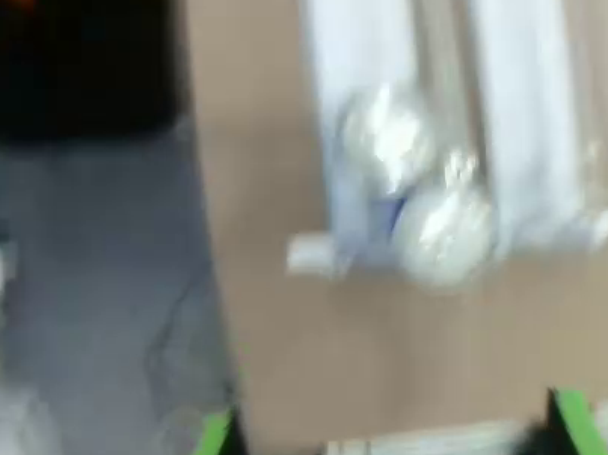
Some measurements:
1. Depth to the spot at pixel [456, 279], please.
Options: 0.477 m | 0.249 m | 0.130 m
0.249 m
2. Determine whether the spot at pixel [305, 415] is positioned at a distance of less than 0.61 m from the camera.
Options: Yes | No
Yes
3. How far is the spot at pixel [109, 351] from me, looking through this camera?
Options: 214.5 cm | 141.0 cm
141.0 cm
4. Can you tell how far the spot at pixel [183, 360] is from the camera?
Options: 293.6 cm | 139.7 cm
139.7 cm
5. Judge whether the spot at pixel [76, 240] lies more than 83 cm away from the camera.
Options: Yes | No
Yes
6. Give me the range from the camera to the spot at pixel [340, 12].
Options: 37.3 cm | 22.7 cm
37.3 cm
